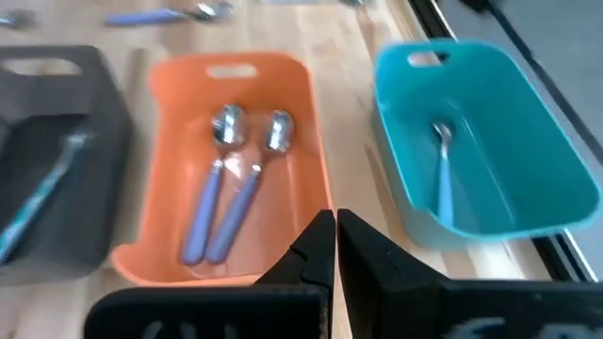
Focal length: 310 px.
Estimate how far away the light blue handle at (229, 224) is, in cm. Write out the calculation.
True span: about 10.1 cm
Edge pixels: (212, 263), (257, 165)
Apparent span = sqrt((257 - 212)^2 + (263 - 165)^2) = 108 px
Depth = focal length * true span / apparent span = 310 * 10.1 / 108 = 29.0 cm
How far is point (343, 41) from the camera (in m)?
0.43
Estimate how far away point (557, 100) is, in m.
1.61
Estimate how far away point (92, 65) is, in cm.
28.0
